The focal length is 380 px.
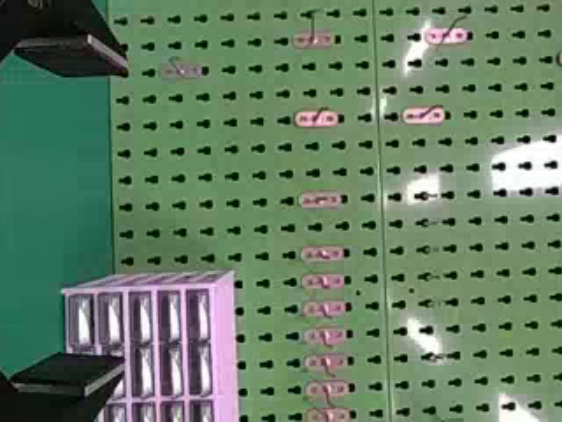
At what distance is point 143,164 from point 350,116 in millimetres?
396

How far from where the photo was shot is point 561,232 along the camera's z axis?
671mm

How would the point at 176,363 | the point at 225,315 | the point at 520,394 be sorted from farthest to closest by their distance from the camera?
the point at 520,394 > the point at 225,315 > the point at 176,363

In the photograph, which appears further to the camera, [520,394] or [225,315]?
[520,394]

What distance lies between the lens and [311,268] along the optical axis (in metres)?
0.70

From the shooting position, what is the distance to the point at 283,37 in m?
0.71

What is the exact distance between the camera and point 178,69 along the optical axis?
0.72 m

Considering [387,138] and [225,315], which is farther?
[387,138]

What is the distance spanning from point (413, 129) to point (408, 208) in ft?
0.49

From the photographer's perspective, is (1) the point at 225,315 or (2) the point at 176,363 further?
(1) the point at 225,315

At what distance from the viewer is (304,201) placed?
70.5 cm

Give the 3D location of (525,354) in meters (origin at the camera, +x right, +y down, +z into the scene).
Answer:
(0.459, 0.268, 0.672)

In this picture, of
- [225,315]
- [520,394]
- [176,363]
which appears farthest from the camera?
[520,394]

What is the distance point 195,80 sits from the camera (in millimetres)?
721

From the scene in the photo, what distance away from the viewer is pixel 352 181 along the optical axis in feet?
2.29

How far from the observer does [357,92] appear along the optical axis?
28.12 inches

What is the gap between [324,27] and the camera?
70.6 centimetres

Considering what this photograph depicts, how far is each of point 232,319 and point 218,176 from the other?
0.852 ft

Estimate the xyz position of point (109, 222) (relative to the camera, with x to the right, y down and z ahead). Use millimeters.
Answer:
(-312, 21, 715)

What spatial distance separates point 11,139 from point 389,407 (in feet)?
2.38

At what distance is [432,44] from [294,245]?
456 millimetres

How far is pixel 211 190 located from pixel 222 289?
0.20 metres

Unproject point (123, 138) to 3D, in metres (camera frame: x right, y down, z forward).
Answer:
(-0.292, -0.136, 0.728)
